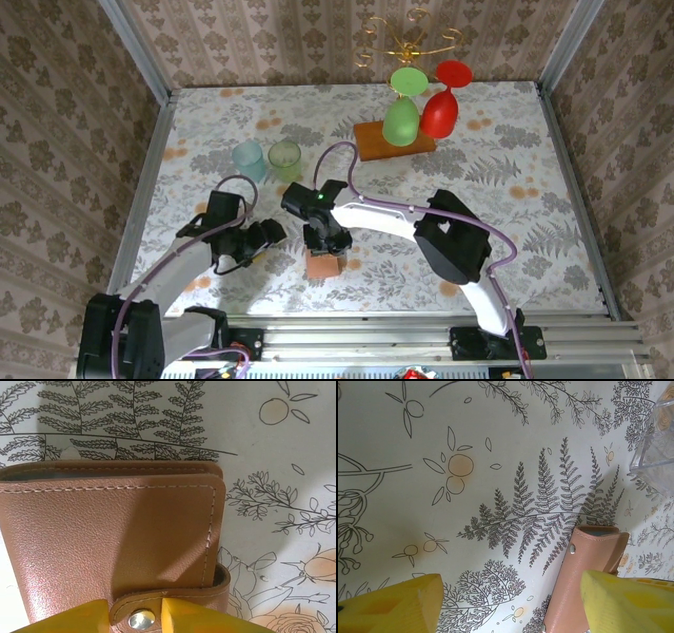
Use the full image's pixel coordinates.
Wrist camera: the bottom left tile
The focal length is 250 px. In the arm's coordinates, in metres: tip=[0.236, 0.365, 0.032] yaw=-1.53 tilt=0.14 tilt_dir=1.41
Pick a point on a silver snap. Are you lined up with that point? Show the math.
Silver snap: pixel (141, 620)
Going straight down, the gripper lands at: (136, 611)
Gap right in the image ≈ 0.002 m
Gap up in the image ≈ -0.001 m
Image right, in the arm's axes = (cos(yaw), sin(yaw)) = (cos(-1.53), sin(-1.53)) = (0.041, -0.999)
Image up, in the arm's axes = (-sin(yaw), cos(yaw)) = (0.999, 0.041)
Move = gap right × image right + gap up × image up = 0.002 × (0.041, -0.999) + (-0.001) × (0.999, 0.041) = (-0.001, -0.002) m
New position = tip + move = (0.236, 0.365) + (-0.001, -0.002) = (0.235, 0.363) m
Distance to move = √((-0.001)² + (-0.002)²) = 0.002 m
Lined up (within 0.02 m)? 0.002 < 0.02, so yes
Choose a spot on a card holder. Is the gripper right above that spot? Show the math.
Card holder: pixel (112, 534)
Going straight down, the gripper lands at: (136, 611)
Gap right in the image ≈ -0.008 m
Gap up in the image ≈ 0.032 m
Image right, in the arm's axes = (cos(yaw), sin(yaw)) = (cos(-1.53), sin(-1.53)) = (0.041, -0.999)
Image up, in the arm's axes = (-sin(yaw), cos(yaw)) = (0.999, 0.041)
Move = gap right × image right + gap up × image up = -0.008 × (0.041, -0.999) + 0.032 × (0.999, 0.041) = (0.032, 0.009) m
New position = tip + move = (0.236, 0.365) + (0.032, 0.009) = (0.268, 0.374) m
Distance to move = √(0.032² + 0.009²) = 0.033 m
Lined up (within 0.02 m)? 0.033 ≥ 0.02, so no
